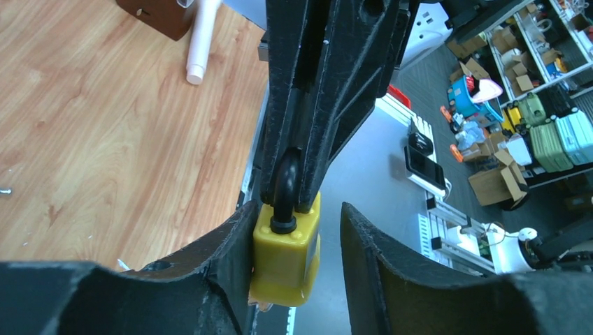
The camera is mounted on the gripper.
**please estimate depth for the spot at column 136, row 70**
1.5 ft

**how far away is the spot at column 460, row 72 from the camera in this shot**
12.5 ft

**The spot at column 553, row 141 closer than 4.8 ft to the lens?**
No

